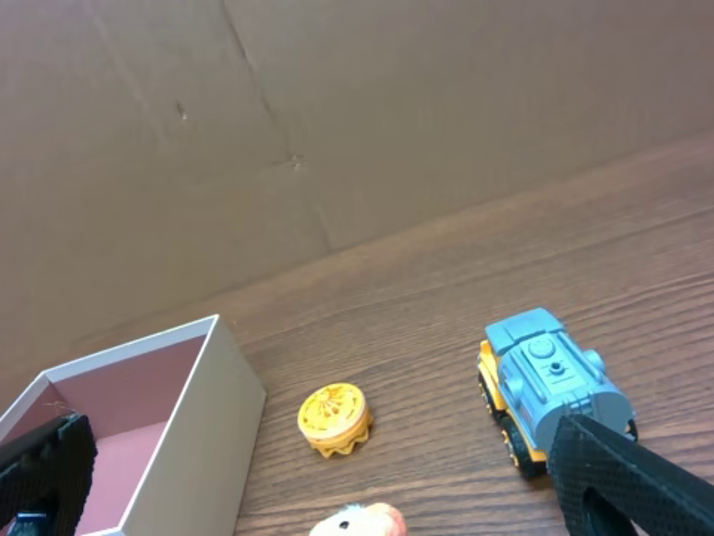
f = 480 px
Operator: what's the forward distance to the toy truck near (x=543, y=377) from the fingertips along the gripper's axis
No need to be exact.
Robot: 0.12 m
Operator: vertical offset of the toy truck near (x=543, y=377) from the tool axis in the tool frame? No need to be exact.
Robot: Down 0.08 m
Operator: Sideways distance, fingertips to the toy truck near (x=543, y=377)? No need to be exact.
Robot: Right 0.11 m
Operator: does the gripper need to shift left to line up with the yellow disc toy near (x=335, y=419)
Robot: No
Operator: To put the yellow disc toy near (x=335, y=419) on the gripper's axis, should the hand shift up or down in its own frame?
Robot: Down
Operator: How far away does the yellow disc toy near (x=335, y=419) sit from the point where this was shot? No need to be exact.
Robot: 0.34 m
